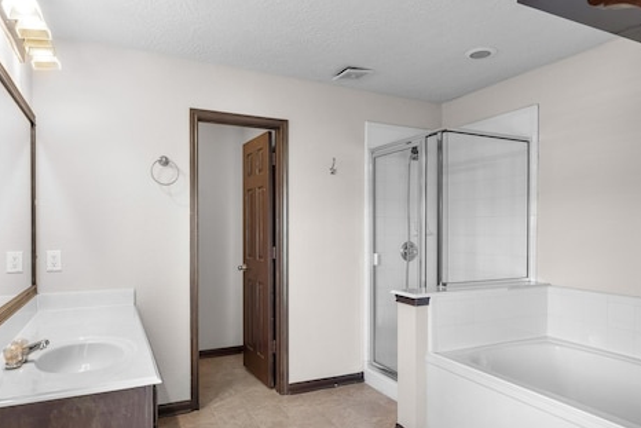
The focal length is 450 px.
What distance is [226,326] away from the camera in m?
4.59

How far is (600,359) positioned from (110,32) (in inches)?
140

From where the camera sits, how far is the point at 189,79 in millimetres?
3108

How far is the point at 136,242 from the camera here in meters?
2.92

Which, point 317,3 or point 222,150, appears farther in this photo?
point 222,150

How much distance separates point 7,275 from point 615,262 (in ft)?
10.7

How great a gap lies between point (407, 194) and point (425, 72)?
0.91 m

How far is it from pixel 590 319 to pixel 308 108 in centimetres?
247

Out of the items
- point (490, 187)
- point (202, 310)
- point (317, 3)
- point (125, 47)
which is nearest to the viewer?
point (317, 3)

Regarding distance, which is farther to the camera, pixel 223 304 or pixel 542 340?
pixel 223 304

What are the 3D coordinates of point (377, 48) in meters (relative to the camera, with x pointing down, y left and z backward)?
(-1.06, -0.37, -2.92)

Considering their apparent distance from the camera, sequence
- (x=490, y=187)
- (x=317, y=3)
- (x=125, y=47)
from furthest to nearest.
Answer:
(x=490, y=187)
(x=125, y=47)
(x=317, y=3)

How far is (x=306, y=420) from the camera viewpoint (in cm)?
294

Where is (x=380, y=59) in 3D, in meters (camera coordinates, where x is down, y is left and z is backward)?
(-1.05, -0.41, -3.10)

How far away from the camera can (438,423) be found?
98.4 inches

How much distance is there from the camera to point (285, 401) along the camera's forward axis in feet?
10.7

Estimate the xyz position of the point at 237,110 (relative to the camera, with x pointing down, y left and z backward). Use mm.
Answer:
(-745, 604, -3267)

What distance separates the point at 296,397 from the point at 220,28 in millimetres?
2592

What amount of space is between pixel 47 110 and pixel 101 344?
1.57m

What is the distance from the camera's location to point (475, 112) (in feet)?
12.4

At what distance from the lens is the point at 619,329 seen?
2.69m

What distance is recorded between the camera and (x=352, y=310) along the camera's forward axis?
3.68 meters

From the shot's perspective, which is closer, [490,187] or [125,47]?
[125,47]
